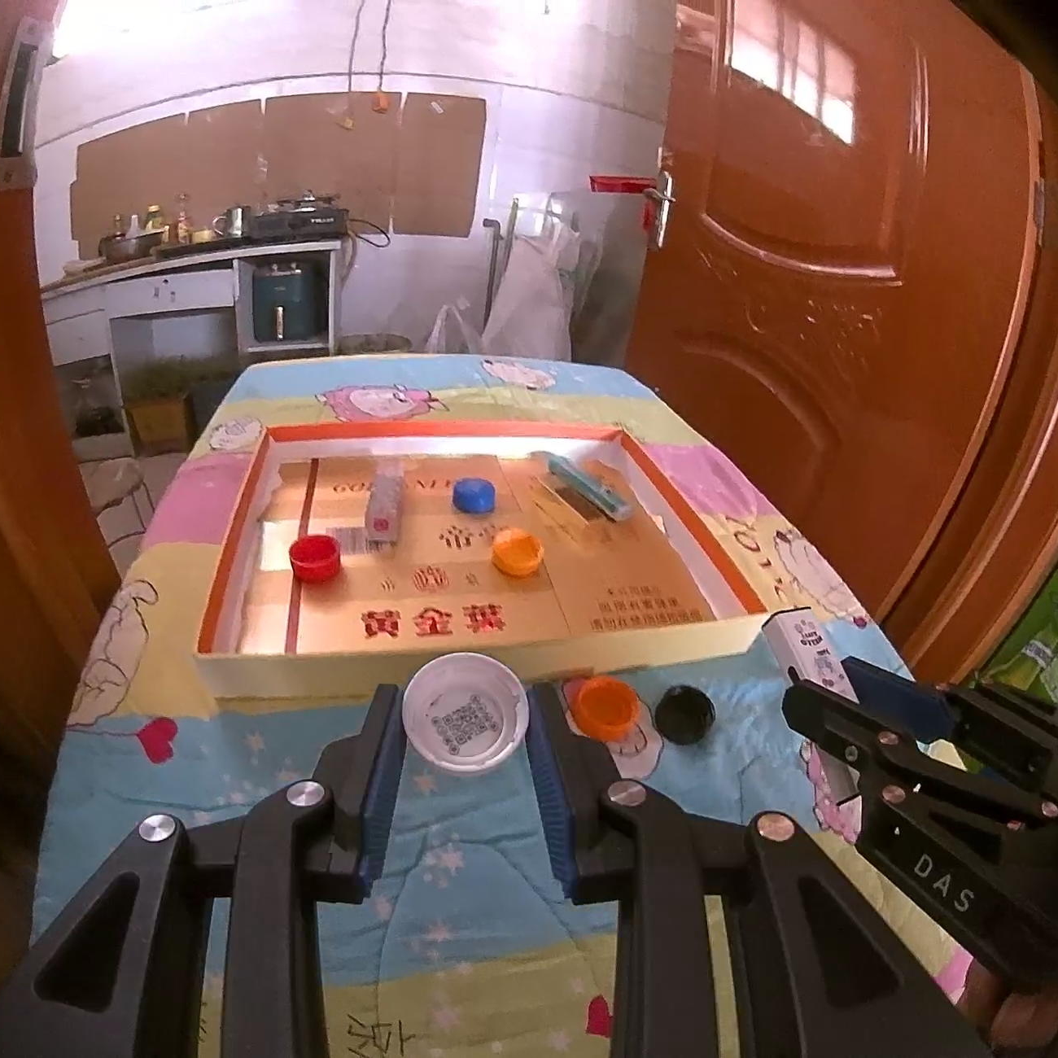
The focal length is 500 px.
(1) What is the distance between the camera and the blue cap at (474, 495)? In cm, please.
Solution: 34 cm
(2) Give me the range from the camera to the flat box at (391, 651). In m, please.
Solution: 0.21 m
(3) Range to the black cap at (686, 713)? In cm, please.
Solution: 22 cm
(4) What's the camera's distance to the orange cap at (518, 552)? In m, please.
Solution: 0.30 m
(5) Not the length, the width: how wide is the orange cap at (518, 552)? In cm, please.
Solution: 3 cm
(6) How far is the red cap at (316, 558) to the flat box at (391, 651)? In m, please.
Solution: 0.10 m
